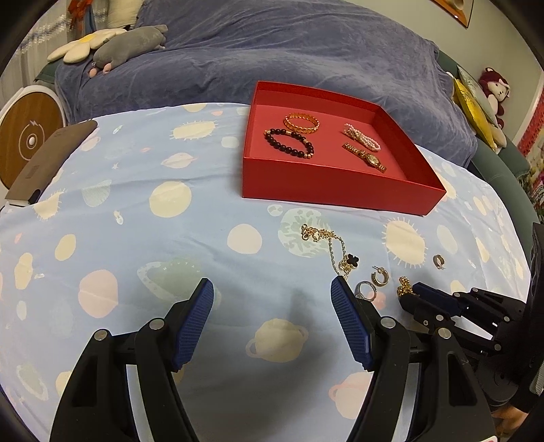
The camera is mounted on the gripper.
Q1. Who's farther from the camera here, the spot at [370, 324] or the dusky blue blanket at [306, 51]? Reply in plain English.
A1. The dusky blue blanket at [306, 51] is the more distant one.

Q2. What's the camera's distance to the pale blue tablecloth at [142, 245] (inches)? Reply in plain English.
A2. I'd estimate 6.3 inches.

Q3. I'm wondering how far the spot at [264, 93] is from the spot at [358, 126]. Use inches. Reply in plain English.
A3. Just about 7.3 inches.

Q4. Is the spot at [275, 266] further away from the camera than the spot at [344, 106]? Yes or no?
A4. No

Q5. Relative to the camera, is the spot at [341, 128] farther off than the spot at [248, 86]? Yes or no?
A5. No

Q6. For the log: distance between the dusky blue blanket at [306, 51] and the pale blue tablecloth at [142, 245] (inches)? Reply in plain English.
A6. It comes to 43.2 inches.

Q7. Camera distance of the spot at [358, 126] (inches)? Reply in plain English.
A7. Looks like 13.5 inches.

